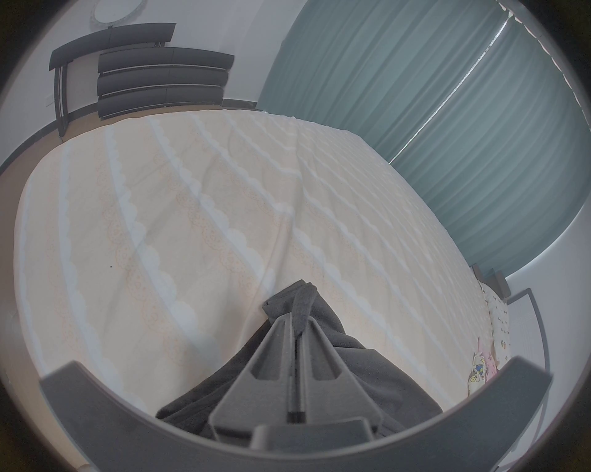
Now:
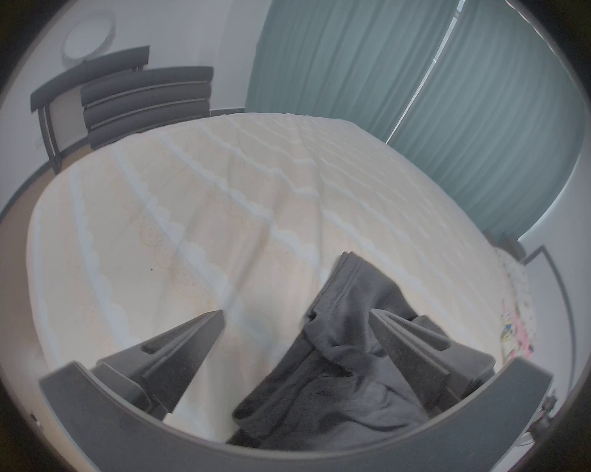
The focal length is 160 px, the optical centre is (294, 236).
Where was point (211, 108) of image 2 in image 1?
[225, 97]
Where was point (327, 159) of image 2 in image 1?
[318, 173]
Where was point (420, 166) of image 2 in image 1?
[420, 190]
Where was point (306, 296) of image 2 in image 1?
[247, 319]
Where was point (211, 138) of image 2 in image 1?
[201, 134]
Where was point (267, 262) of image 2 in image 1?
[216, 278]
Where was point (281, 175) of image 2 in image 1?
[260, 185]
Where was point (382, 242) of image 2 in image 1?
[351, 271]
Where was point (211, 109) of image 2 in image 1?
[225, 97]
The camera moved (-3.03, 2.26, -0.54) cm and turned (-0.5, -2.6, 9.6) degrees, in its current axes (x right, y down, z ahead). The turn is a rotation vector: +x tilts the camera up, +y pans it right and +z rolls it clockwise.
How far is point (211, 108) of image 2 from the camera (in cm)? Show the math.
Same point in image 1: (225, 97)
Lens distortion: too large to triangulate
Depth by eye ≈ 130.5 cm
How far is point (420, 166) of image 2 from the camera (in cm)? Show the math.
Same point in image 1: (420, 190)
Lens distortion: too large to triangulate
Depth by eye ≈ 107.2 cm
